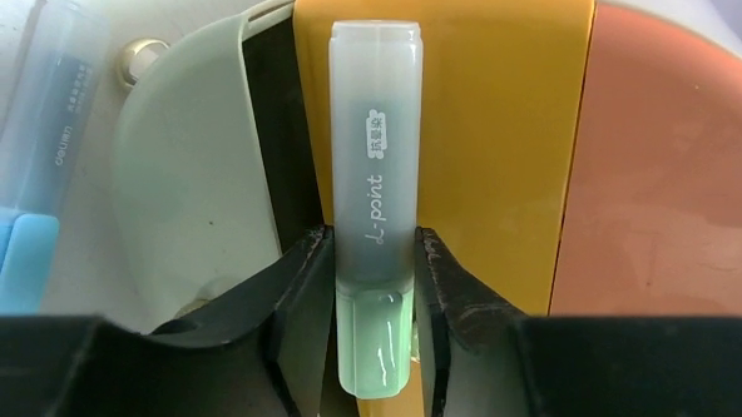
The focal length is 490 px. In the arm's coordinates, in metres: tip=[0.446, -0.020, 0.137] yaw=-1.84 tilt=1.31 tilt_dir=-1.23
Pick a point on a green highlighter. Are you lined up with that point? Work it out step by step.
Green highlighter: pixel (374, 128)
Spot straight below the gripper: (74, 195)
Offset right in the image ≈ -0.020 m, after correcting for the viewing angle (in raw pixels, the point is right of the landing spot)
Offset up in the image ≈ 0.038 m
Image right, in the arm's axes = (cos(yaw), sin(yaw)) = (cos(-1.84), sin(-1.84)) = (-0.266, -0.964)
Image up, in the arm's axes = (-sin(yaw), cos(yaw)) = (0.964, -0.266)
Move = offset right × image right + offset up × image up = -0.020 × (-0.266, -0.964) + 0.038 × (0.964, -0.266) = (0.042, 0.009) m
Goal = tip + move = (0.446, -0.020) + (0.042, 0.009) = (0.488, -0.011) m
Distance to move = √(0.042² + 0.009²) = 0.043 m
Lined up (within 0.02 m)? 0.043 ≥ 0.02, so no
